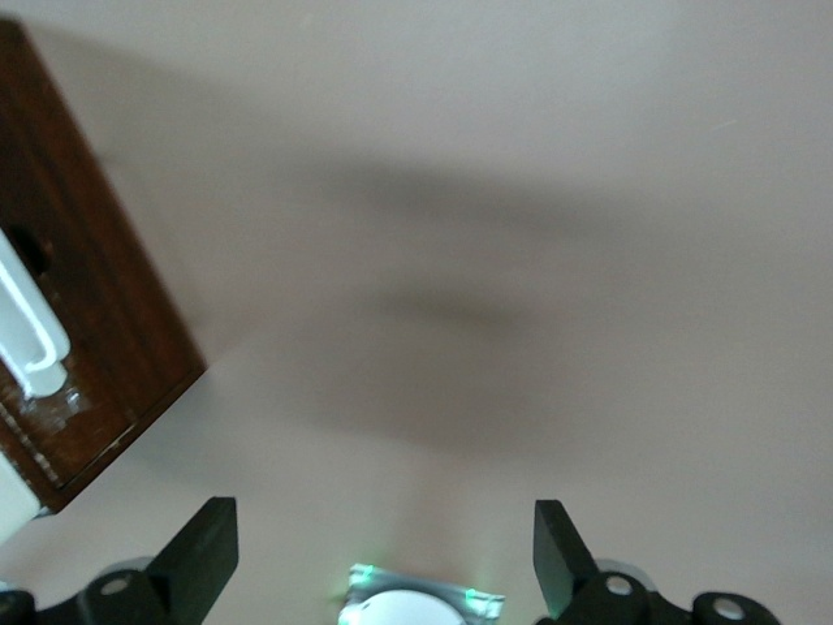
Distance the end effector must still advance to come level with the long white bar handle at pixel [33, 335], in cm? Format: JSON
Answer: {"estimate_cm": 23.1}
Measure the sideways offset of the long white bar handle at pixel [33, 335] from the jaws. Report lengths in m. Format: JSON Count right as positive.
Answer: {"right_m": -0.287}
